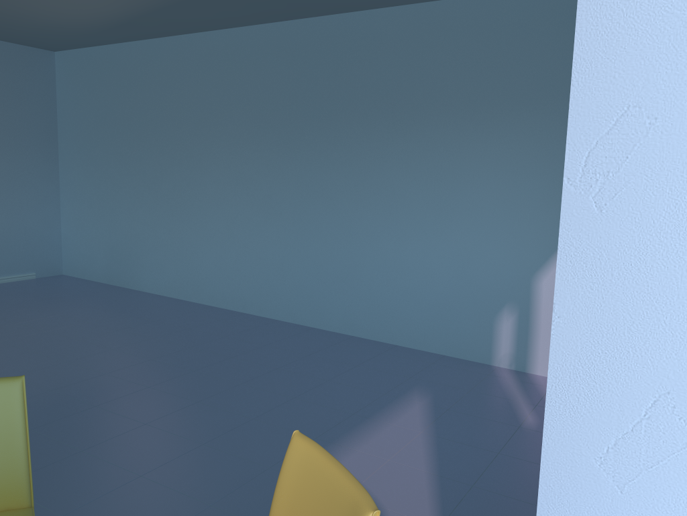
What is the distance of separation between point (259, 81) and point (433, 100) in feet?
5.34

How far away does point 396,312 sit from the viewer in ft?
14.5

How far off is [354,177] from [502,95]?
1.23 meters

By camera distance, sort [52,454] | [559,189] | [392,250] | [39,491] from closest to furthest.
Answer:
1. [39,491]
2. [52,454]
3. [559,189]
4. [392,250]

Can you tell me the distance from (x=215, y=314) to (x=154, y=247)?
3.91 feet

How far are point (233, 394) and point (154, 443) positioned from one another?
0.68 meters

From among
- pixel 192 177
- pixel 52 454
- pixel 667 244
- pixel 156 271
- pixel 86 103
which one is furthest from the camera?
pixel 86 103

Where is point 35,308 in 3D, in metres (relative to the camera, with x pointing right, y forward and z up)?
(-2.73, 5.27, -0.44)

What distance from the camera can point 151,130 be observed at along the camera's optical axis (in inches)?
228

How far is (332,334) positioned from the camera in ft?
15.4

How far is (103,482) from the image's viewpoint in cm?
239

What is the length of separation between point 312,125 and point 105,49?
111 inches

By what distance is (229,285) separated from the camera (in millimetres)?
5396

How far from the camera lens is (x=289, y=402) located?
328cm

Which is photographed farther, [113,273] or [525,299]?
[113,273]

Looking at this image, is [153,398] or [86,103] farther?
[86,103]

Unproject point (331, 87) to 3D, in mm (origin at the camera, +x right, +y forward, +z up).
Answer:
(-98, 4704, 1350)

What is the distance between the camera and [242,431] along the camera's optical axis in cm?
289

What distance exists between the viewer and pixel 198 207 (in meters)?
5.53

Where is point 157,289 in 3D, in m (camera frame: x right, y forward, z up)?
(-1.87, 5.98, -0.31)

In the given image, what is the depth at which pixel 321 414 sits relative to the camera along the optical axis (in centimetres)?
312

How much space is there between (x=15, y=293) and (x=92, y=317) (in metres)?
1.41

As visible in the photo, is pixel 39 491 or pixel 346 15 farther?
pixel 346 15
